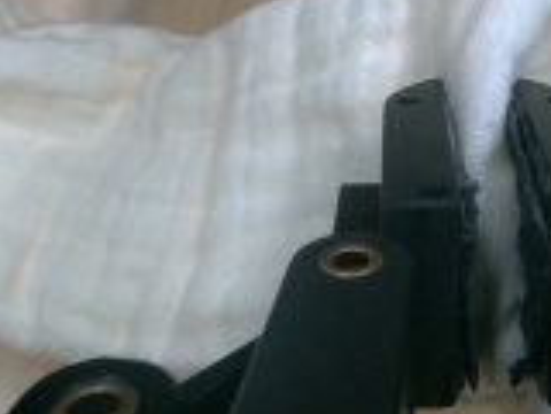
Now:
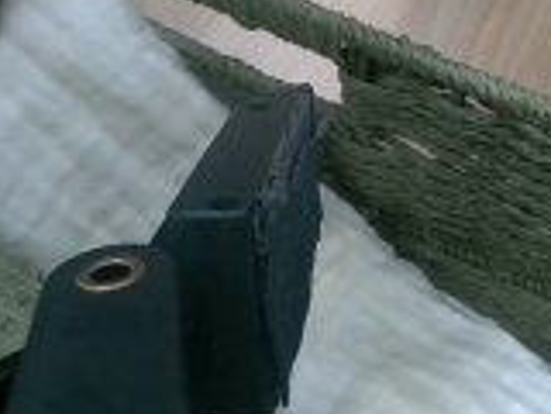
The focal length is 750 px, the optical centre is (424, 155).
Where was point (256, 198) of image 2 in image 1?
on the gripper
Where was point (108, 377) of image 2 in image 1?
on the gripper
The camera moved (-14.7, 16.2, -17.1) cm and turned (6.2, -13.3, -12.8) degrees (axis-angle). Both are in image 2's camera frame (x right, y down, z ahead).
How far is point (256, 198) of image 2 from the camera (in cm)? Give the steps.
Match in image 1: it moves with the camera, so can't triangulate
Depth by eye ~ 8.1 cm
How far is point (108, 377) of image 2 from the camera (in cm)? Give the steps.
Match in image 1: it moves with the camera, so can't triangulate
Depth by eye ~ 6.0 cm
